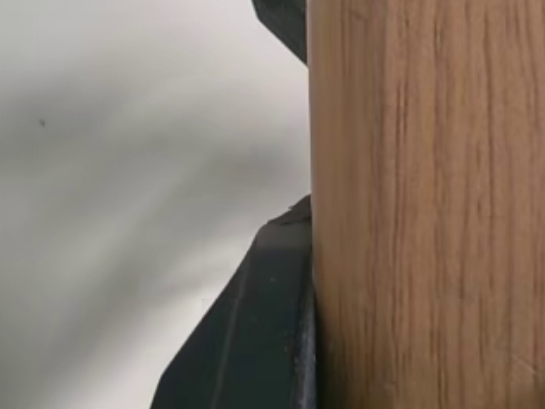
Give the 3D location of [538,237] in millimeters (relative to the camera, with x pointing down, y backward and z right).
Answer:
(4, -68, 27)

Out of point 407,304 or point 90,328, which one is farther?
point 90,328

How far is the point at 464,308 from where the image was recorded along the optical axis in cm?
6.8

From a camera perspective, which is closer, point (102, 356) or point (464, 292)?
point (464, 292)

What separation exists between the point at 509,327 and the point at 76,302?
215mm

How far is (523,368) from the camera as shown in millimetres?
68

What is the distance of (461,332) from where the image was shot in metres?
0.068

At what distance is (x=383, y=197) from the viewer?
70mm

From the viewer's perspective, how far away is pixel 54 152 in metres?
0.284

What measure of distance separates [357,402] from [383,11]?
41 mm

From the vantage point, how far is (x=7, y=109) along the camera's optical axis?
0.908ft

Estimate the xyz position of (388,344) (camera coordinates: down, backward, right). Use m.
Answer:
(0.014, -0.069, 0.012)

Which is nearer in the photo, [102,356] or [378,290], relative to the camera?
[378,290]

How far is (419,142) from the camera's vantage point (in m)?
0.070

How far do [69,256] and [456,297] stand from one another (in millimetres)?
219

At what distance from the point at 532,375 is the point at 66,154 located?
24.8 cm

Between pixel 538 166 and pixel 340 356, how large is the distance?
29 mm

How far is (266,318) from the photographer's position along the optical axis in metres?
0.073

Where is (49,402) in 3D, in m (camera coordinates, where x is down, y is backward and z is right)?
(0.064, -0.236, -0.072)

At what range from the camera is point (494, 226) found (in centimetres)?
6.8
